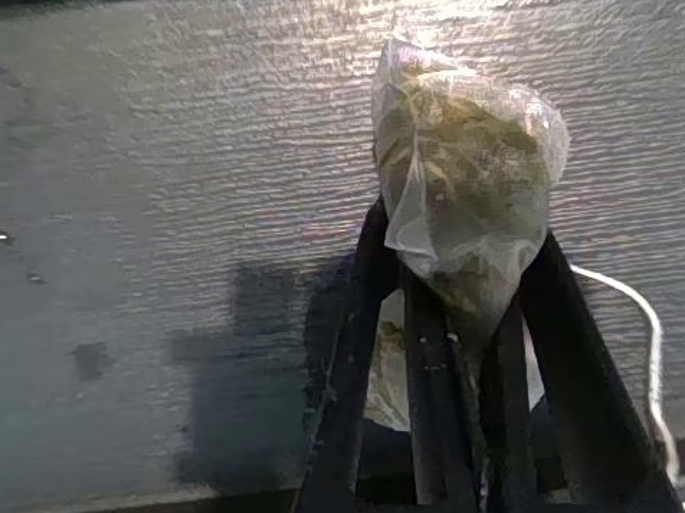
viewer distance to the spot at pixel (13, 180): 157 mm.
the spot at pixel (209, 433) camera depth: 164 mm.
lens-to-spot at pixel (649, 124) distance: 150 mm.
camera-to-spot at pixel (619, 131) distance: 151 mm.
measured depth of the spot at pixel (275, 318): 160 mm.
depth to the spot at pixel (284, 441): 164 mm.
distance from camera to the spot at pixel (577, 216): 154 mm.
